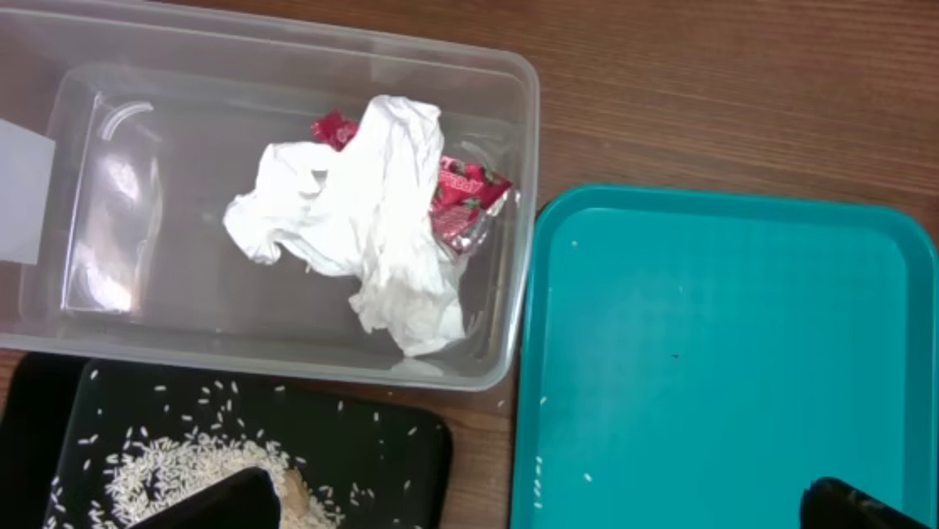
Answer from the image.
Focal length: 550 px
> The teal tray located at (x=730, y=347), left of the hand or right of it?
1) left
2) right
2) right
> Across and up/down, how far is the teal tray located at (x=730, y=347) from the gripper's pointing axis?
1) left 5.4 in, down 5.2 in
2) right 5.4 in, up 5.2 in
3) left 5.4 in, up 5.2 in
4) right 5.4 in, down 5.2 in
4) right 5.4 in, down 5.2 in
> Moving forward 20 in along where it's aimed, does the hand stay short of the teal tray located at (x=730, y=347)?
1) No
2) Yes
1) No
